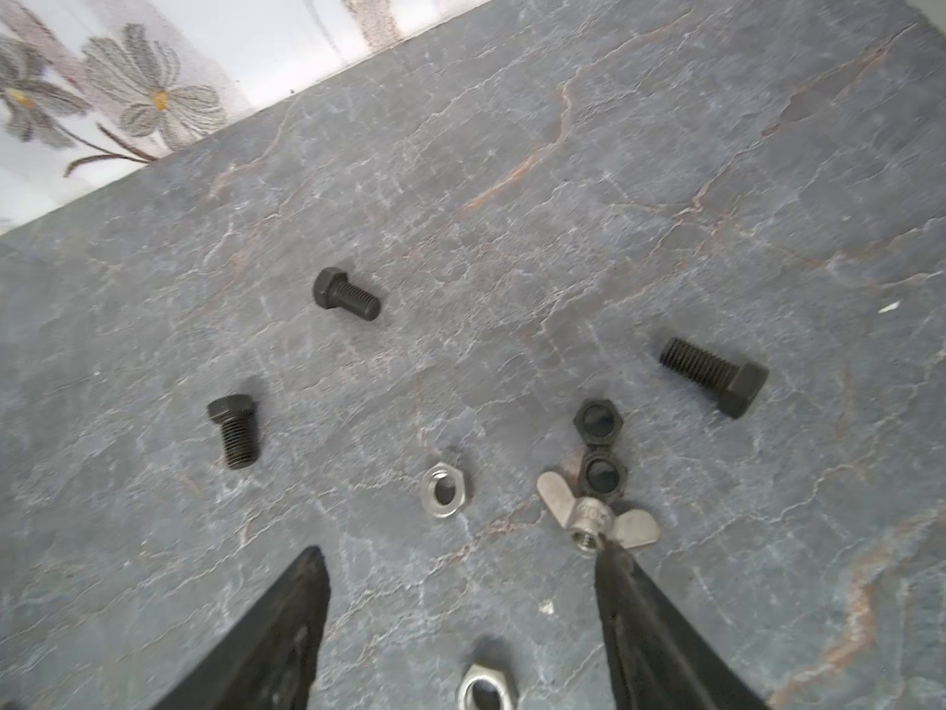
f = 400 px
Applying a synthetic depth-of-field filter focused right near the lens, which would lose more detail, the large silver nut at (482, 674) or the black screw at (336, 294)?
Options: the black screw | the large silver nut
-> the black screw
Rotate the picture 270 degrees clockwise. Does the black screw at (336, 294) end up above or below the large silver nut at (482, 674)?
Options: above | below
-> below
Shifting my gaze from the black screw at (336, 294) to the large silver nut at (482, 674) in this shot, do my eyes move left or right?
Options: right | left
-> right
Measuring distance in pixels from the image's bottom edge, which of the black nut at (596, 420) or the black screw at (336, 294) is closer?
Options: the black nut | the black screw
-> the black nut
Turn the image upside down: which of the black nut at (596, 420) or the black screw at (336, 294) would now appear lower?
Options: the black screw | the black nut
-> the black screw
